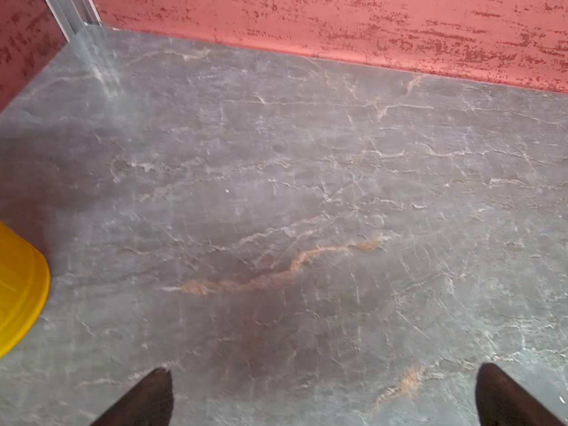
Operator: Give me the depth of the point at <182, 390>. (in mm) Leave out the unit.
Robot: 206
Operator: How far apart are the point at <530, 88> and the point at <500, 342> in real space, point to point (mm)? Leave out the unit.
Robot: 351
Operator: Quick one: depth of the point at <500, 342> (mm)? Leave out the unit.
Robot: 213
